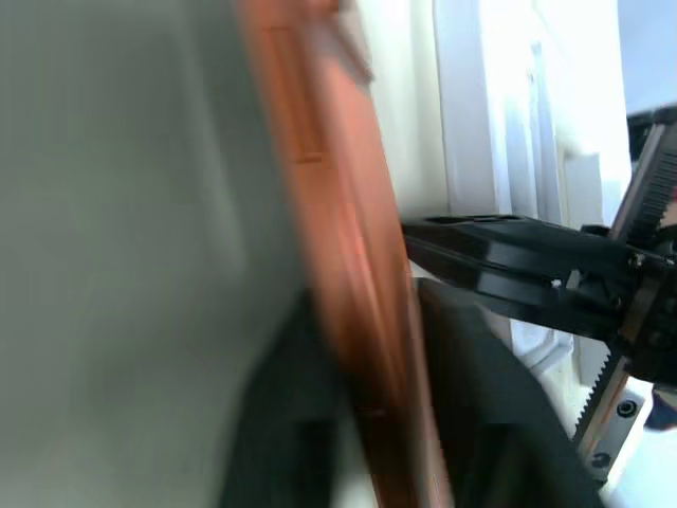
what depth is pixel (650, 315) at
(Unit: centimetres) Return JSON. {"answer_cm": 12.7}
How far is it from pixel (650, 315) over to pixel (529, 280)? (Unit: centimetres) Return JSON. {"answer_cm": 3.8}
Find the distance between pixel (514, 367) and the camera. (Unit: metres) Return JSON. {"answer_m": 0.064}
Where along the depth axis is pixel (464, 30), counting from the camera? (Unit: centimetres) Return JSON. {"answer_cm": 16.9}
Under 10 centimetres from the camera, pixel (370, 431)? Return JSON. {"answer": true}
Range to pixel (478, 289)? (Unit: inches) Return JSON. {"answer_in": 5.1}
